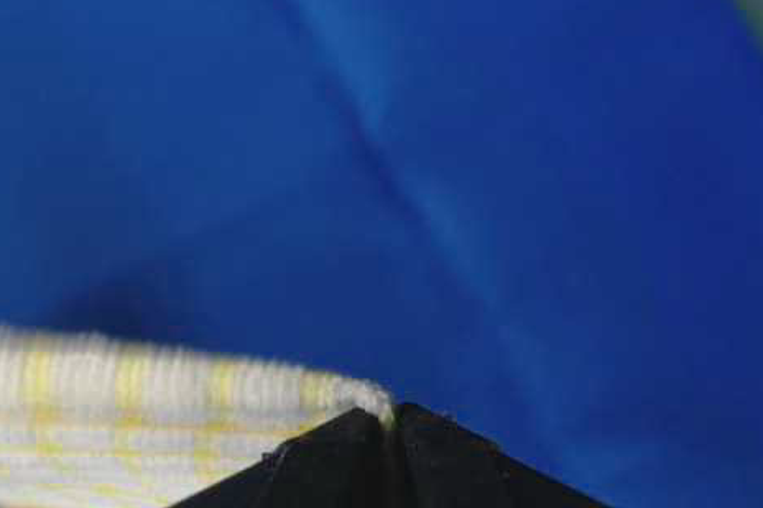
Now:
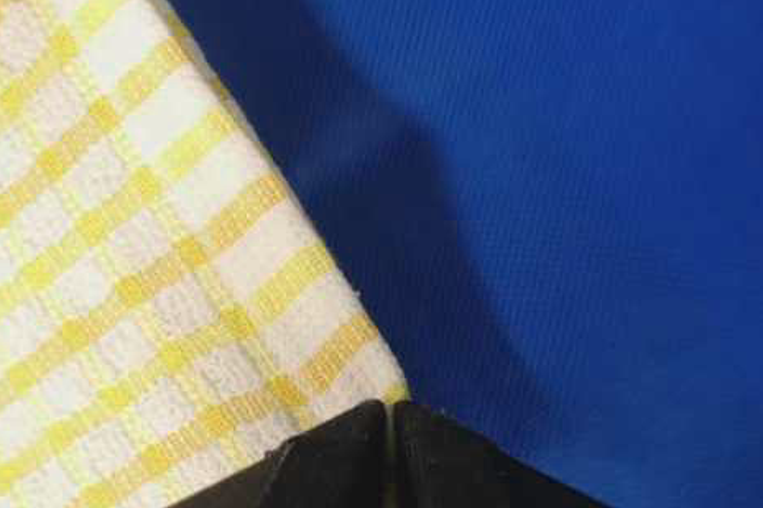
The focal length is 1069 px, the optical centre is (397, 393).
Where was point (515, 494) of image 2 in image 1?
on the gripper
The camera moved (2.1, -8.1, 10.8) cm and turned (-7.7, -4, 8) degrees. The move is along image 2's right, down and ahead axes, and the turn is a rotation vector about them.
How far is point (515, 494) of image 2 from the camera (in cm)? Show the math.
In image 1: it moves with the camera, so can't triangulate
Estimated depth: about 10.7 cm
